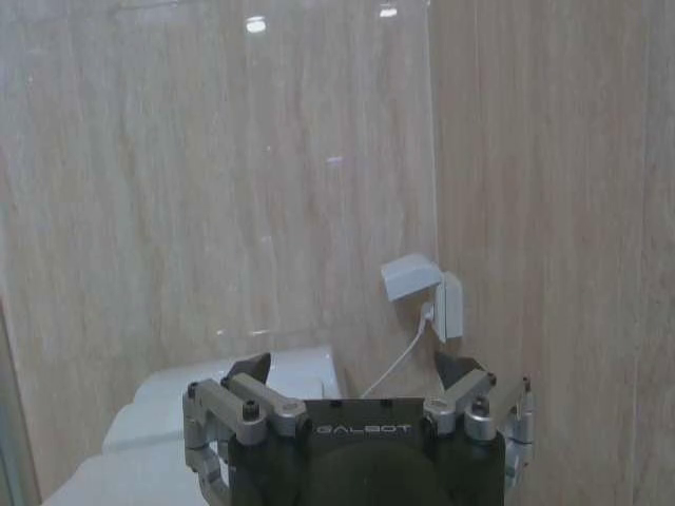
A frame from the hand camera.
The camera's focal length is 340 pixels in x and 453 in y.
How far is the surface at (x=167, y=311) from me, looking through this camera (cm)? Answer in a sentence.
In this image, the depth of the surface at (x=167, y=311) is roughly 83.8 centimeters.
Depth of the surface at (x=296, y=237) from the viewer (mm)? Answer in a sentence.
From where the picture was taken, the surface at (x=296, y=237) is about 827 millimeters away.
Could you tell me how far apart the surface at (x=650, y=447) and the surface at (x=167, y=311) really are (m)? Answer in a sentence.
In the real scene, the surface at (x=650, y=447) and the surface at (x=167, y=311) are separated by 0.883 meters, point to point.
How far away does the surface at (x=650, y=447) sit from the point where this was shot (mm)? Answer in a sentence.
Along the camera's viewing axis, the surface at (x=650, y=447) is 309 millimeters out.
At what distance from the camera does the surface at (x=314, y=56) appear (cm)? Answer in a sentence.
The surface at (x=314, y=56) sits 77.5 centimeters from the camera.
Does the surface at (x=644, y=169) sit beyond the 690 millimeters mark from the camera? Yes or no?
no
